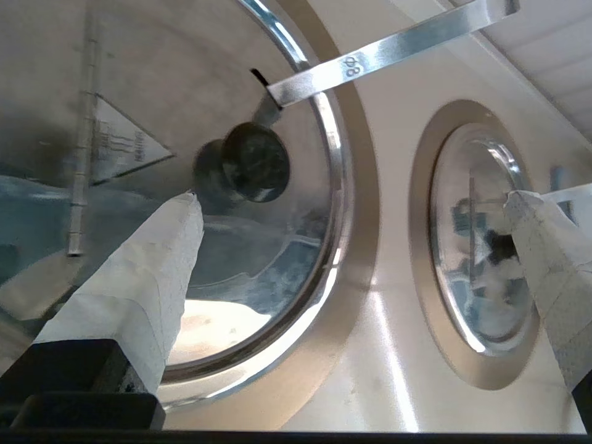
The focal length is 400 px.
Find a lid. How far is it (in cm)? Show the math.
Pixel: (488, 300)
Edge pixels: (471, 123), (486, 353)
Size in pixels = sqrt((486 - 471)**2 + (353 - 123)**2) = 230 px
Real size ~ 24.3 cm
Depth = focal length * real size / size in pixels = 400 * 24.3 / 230 = 42.3 cm
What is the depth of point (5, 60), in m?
0.166
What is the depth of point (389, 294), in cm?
31.3
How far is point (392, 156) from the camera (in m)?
0.337
